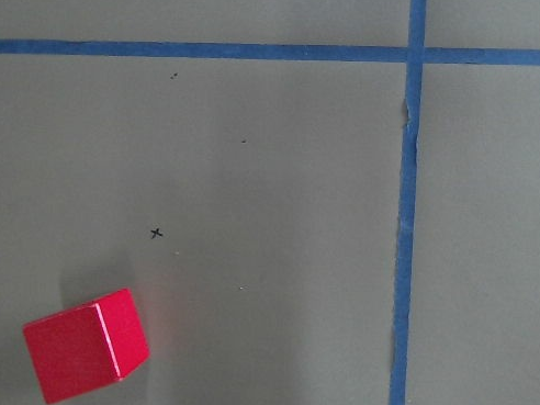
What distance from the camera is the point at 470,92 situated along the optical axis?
318 mm

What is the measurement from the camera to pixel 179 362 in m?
0.34

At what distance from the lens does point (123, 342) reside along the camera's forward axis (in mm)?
311

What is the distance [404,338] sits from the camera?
0.32 meters

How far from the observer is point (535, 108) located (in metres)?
0.31

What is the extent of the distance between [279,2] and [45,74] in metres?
0.17

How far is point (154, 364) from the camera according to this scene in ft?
1.13

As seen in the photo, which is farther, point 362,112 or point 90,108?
point 90,108

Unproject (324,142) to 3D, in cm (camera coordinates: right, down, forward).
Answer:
(3.5, -3.9, 32.9)

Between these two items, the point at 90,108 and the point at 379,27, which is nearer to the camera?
the point at 379,27

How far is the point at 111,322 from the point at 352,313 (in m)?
0.15

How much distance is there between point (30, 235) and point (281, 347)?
0.19 meters

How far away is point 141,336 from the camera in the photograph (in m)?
0.34

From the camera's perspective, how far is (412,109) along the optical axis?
0.32 meters

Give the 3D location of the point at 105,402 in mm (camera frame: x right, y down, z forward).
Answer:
(-111, 135, 349)

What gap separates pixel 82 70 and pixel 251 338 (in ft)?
0.70

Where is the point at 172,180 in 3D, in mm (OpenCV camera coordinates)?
(-65, -15, 342)

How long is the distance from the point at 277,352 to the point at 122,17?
0.808ft

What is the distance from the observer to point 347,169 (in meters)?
0.33

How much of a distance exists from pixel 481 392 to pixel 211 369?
0.576 ft

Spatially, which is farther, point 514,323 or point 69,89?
point 69,89
